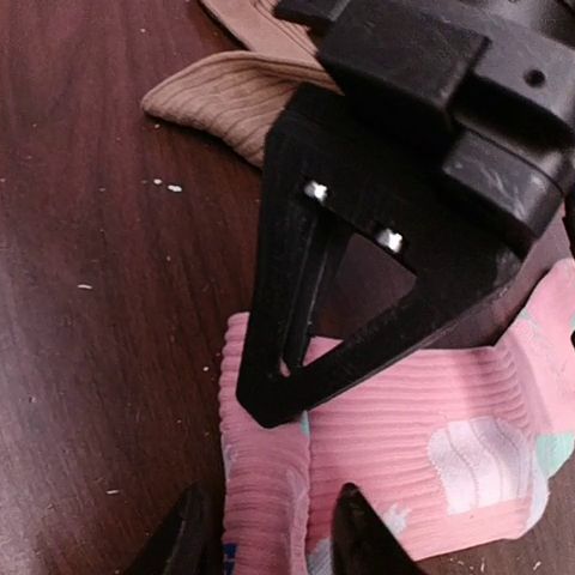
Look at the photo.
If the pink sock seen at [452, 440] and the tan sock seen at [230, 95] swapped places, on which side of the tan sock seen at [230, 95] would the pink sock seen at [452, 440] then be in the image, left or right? Left.
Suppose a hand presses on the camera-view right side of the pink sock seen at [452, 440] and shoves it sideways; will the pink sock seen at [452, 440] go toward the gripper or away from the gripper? Toward the gripper.
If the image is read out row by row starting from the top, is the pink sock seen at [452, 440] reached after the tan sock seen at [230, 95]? Yes.
